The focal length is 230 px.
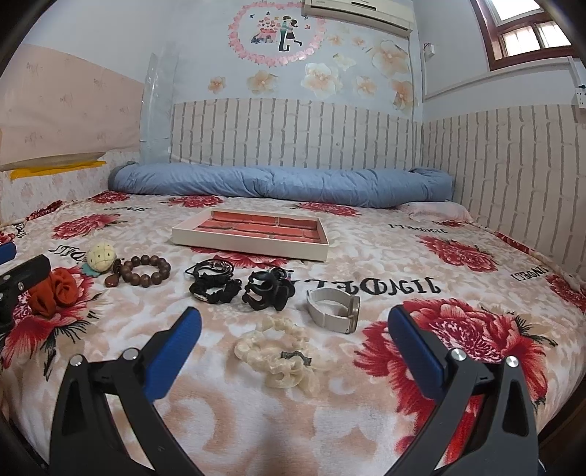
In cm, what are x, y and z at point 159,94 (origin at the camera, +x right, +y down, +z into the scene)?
(-99.8, -108.1, 121.6)

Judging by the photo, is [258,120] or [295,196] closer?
[295,196]

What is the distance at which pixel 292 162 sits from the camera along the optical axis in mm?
1457

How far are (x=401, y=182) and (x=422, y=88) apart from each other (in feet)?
3.31

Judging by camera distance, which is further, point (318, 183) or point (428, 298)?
point (318, 183)

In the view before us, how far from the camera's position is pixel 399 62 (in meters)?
1.20

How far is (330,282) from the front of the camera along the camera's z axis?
0.36 metres

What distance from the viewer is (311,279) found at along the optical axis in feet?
1.21

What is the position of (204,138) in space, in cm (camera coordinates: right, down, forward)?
(-61.6, -69.6, 137.8)

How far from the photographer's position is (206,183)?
3.433ft

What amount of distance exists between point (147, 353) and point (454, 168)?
1.50 metres

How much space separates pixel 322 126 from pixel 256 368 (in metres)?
1.51

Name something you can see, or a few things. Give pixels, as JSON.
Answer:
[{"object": "white watch band", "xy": [335, 310]}, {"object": "cream chain scrunchie", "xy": [278, 354]}]

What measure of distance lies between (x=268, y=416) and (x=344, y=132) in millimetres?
1573

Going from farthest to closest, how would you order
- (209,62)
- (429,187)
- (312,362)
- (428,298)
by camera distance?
(209,62) > (429,187) > (428,298) > (312,362)

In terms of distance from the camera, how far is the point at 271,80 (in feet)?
4.16

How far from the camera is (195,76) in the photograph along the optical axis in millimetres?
1215

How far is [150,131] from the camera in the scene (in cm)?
130.4
